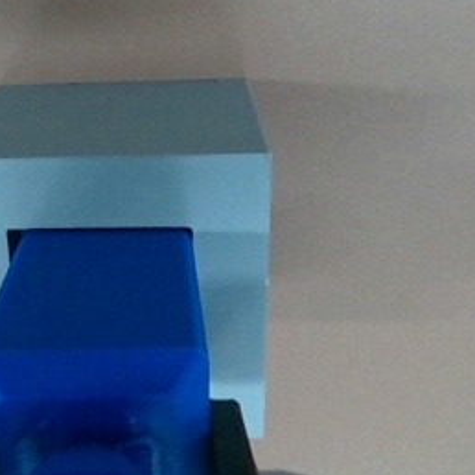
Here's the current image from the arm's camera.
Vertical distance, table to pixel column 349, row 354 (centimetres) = 0.0
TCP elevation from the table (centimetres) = 12.4
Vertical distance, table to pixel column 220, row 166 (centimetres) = 7.8
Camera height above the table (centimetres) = 24.8
